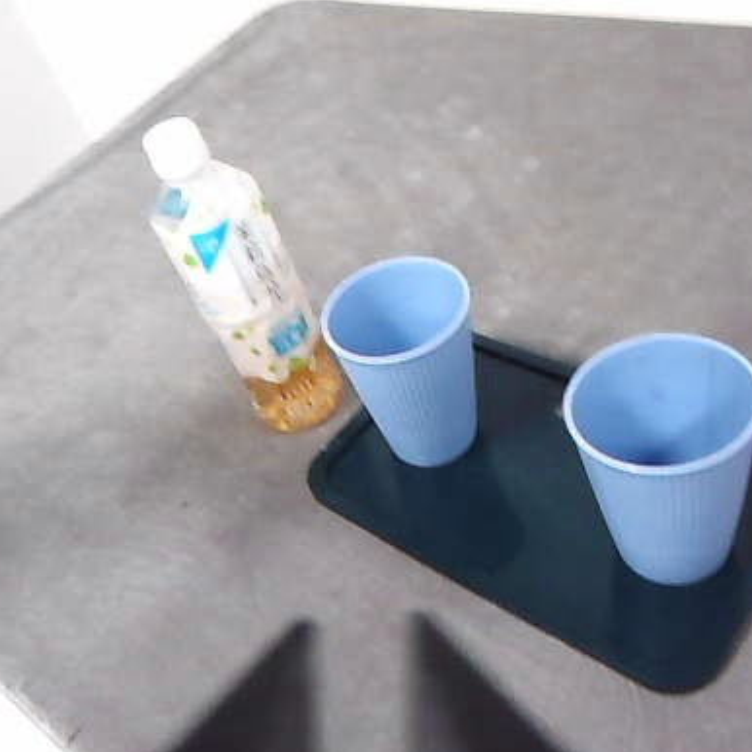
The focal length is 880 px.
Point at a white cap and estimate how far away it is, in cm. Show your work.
Pixel: (176, 149)
Edges: (161, 121), (189, 176)
Size in pixels = sqrt((189 - 161)^2 + (176 - 121)^2) = 62 px
Real size ≈ 3.4 cm
Depth = focal length * real size / size in pixels = 880 * 3.4 / 62 = 48.3 cm
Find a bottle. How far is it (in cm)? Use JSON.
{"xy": [211, 217], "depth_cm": 48.4}
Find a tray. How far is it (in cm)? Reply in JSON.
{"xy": [505, 519], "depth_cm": 49.8}
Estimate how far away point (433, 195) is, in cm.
72.4
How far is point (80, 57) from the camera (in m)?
1.426
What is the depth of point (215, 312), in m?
0.525
